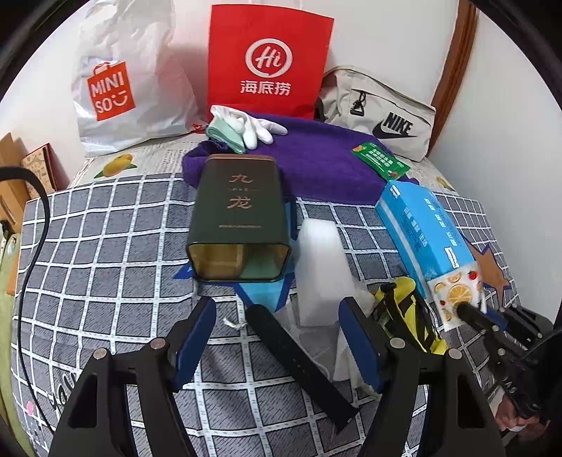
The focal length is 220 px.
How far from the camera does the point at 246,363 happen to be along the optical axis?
0.497 ft

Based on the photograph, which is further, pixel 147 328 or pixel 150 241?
pixel 150 241

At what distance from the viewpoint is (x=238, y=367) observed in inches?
5.86

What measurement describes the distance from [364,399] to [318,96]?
1.644 ft

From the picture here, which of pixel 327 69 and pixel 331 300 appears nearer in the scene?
pixel 331 300

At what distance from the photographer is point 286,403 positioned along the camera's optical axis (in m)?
0.14

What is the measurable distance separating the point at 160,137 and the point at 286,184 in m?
0.27

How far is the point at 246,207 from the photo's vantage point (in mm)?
170

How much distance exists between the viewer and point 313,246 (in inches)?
6.50

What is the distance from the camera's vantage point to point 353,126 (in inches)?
15.84

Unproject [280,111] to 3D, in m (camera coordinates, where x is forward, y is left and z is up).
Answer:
(0.386, -0.006, 0.273)

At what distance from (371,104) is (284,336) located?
48.3 cm

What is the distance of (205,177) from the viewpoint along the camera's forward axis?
0.617 ft

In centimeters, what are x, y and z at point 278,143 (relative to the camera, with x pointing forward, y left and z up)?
(35.9, -0.1, 18.0)

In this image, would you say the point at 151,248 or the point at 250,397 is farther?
the point at 151,248

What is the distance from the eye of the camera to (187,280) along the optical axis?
18.6cm

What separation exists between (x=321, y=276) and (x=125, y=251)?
20.0cm

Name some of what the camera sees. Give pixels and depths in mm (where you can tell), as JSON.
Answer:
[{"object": "mint cloth", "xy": [224, 135], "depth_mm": 294}, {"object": "red paper bag", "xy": [266, 59], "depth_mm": 291}, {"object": "purple towel", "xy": [316, 168]}, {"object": "black strap", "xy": [299, 358], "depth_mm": 153}, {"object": "dark green tin", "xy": [239, 218], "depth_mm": 162}, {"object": "white foam block", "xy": [321, 266], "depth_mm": 153}]
